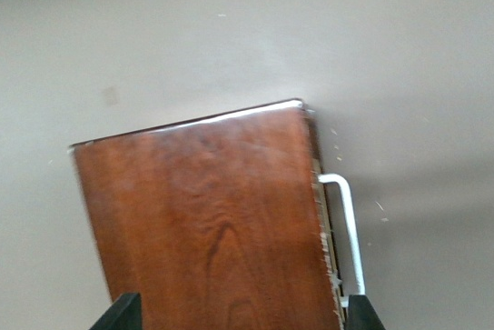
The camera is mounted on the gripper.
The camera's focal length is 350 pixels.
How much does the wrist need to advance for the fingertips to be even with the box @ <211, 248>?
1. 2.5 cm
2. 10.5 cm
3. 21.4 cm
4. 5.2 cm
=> 3
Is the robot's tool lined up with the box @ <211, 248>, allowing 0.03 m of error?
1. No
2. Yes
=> 1
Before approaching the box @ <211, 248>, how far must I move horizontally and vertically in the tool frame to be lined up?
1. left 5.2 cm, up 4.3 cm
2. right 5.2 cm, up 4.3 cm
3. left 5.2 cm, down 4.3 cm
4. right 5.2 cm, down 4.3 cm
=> 3
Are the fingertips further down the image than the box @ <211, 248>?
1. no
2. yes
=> 2
